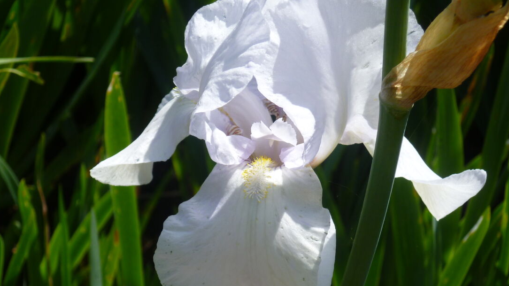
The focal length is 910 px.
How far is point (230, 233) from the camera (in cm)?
27.7
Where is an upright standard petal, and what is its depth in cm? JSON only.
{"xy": [330, 60], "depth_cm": 28.3}
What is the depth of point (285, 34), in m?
0.278
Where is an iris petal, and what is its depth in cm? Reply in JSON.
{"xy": [251, 247], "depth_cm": 27.5}
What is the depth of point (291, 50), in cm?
27.9
